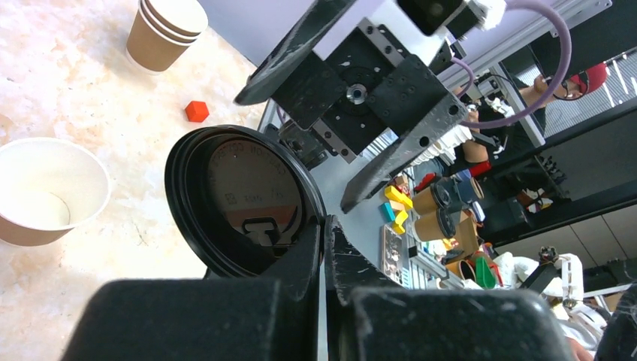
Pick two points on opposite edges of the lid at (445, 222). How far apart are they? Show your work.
Physical span ≈ 8.3 cm
Endpoints: (441, 209), (450, 237)
Span in the image = √((450 − 441)² + (237 − 209)²) = 29 px
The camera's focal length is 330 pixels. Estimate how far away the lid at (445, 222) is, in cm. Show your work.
Depth = focal length × physical span / span in the image = 330 × 8.3 / 29 = 94.4 cm
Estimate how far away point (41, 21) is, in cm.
42.8
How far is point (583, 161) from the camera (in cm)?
317.3
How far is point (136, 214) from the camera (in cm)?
40.9
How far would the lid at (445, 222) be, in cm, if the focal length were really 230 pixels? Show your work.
Depth = focal length × physical span / span in the image = 230 × 8.3 / 29 = 65.8 cm
